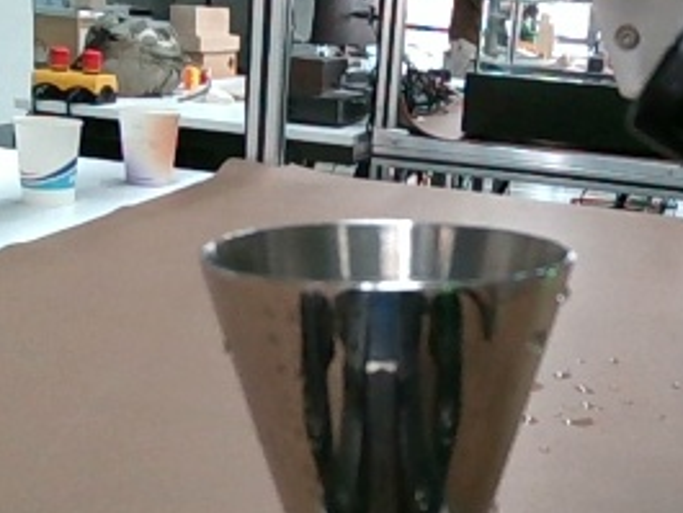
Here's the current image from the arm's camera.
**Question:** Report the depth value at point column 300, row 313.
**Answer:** Its depth is about 10.6cm.

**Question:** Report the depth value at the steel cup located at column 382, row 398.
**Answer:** Its depth is about 10.7cm.

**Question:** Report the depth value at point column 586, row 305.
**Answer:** Its depth is about 77.6cm.

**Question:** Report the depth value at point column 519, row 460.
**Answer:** Its depth is about 48.6cm.

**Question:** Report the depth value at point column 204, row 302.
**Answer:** Its depth is about 71.4cm.

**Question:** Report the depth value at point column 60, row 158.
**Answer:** Its depth is about 106.6cm.

